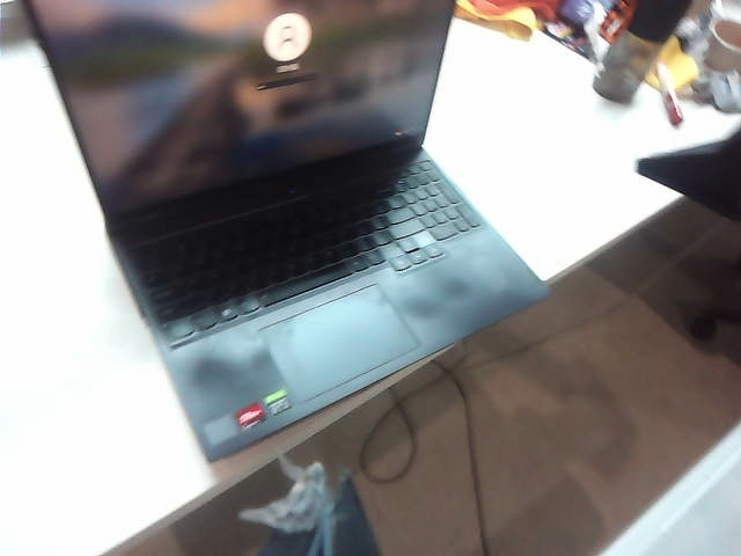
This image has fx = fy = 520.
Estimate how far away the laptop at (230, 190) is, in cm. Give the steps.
Physical size: about 35.5 cm
Edge pixels: (108, 234), (427, 122)
Size in the image = sqrt((427 - 108)^2 + (234 - 122)^2) = 338 px
Distance from the camera = focal length * physical size / size in the image = 520 * 35.5 / 338 = 54.6 cm
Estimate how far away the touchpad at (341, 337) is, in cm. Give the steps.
Physical size: about 11.5 cm
Edge pixels: (279, 367), (395, 313)
Size in the image = sqrt((395 - 279)^2 + (367 - 313)^2) = 128 px
Distance from the camera = focal length * physical size / size in the image = 520 * 11.5 / 128 = 46.7 cm
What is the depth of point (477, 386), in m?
1.357
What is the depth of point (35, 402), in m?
0.401
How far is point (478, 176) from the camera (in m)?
0.651
